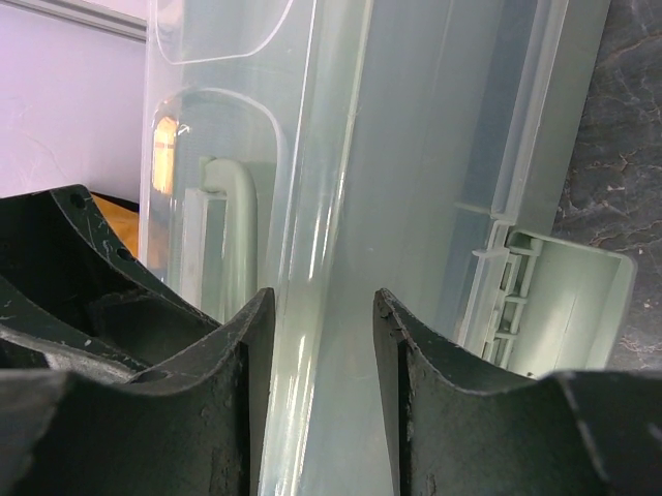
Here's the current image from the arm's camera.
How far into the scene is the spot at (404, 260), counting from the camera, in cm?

Approx. 19.3 cm.

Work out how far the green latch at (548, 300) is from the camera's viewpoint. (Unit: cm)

Approx. 19.7 cm.

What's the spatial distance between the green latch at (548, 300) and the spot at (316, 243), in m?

Approx. 0.119 m.

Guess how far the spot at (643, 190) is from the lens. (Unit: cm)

Approx. 24.2 cm.

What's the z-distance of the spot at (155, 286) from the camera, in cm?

Approx. 17.9 cm.

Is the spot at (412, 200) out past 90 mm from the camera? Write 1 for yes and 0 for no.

1

